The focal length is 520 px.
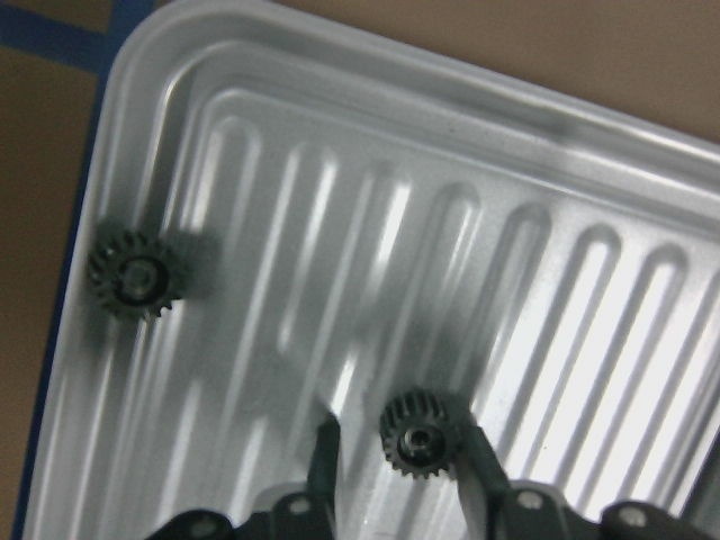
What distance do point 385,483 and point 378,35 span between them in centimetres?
12.4

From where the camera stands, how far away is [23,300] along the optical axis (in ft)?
0.480

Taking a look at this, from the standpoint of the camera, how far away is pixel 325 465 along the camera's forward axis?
132 mm

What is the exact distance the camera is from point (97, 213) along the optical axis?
128 mm

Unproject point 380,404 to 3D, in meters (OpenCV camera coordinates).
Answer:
(0.005, 0.039, 0.152)

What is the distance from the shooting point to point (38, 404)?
0.501 ft

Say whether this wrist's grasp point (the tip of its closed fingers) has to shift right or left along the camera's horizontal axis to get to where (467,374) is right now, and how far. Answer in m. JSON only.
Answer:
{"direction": "right", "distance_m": 0.019}

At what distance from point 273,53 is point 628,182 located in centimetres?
9.9

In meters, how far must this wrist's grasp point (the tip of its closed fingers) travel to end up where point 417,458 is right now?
0.017

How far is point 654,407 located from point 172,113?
0.159 m

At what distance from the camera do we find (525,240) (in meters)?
0.143

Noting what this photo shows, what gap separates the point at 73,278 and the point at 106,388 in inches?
1.44

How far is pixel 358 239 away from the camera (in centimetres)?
14.2

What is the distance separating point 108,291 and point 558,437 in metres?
0.131

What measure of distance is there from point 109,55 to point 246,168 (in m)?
0.045

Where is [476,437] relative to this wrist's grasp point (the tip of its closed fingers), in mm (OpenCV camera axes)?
(20, -11, -13)

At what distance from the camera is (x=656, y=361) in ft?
0.498

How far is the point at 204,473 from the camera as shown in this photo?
15.6 cm

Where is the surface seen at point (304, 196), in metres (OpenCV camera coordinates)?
(-0.016, -0.020, 0.140)

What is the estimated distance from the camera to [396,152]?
0.453 ft

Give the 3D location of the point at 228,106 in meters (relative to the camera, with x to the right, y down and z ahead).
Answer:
(-0.034, -0.042, 0.135)
